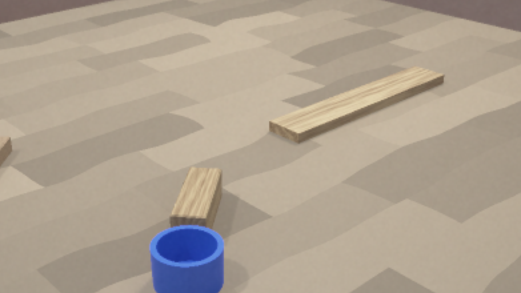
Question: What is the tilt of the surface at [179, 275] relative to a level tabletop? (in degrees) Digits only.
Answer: 89

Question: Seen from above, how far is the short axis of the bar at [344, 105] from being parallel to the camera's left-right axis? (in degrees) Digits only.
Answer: 46

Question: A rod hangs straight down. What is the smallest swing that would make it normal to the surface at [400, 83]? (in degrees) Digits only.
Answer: 1

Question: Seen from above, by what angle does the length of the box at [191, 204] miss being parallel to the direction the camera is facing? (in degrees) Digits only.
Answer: 5

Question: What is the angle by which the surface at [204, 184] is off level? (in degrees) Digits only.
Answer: 0

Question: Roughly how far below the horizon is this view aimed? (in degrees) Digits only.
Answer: 26

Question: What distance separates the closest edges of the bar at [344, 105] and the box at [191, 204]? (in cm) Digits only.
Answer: 8.8

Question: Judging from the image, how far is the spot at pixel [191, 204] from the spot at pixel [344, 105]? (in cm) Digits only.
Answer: 19.0

